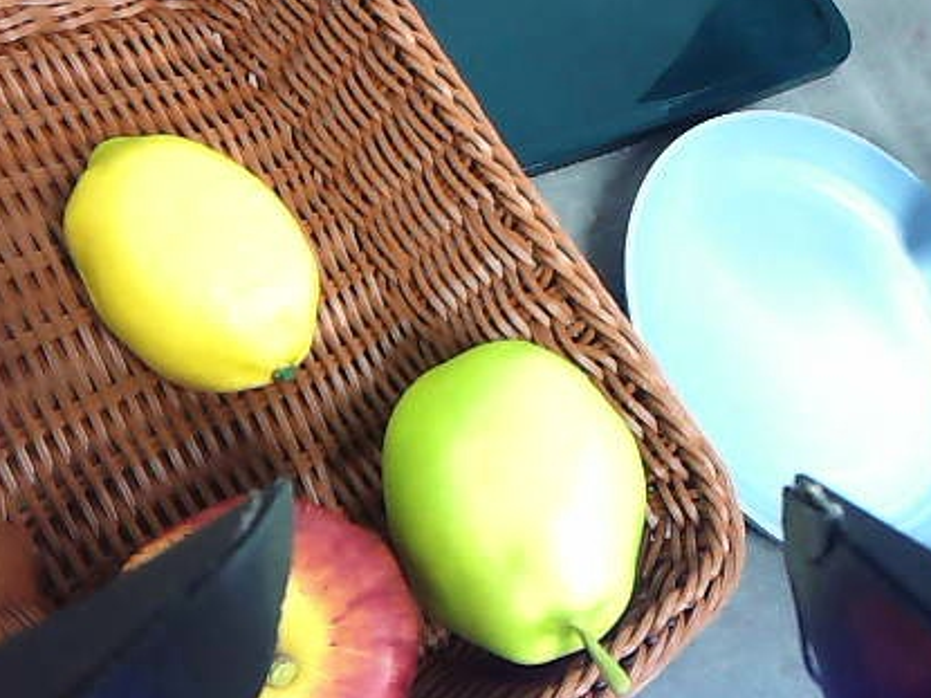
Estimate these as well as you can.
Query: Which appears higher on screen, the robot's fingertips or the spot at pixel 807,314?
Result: The spot at pixel 807,314
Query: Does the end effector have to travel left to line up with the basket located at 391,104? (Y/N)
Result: Y
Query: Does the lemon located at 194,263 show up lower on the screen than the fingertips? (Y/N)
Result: N
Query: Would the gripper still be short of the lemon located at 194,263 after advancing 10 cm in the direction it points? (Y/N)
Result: Y
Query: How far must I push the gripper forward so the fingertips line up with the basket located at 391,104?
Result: 21.8 cm
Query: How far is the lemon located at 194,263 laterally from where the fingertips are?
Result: Left 9.0 cm
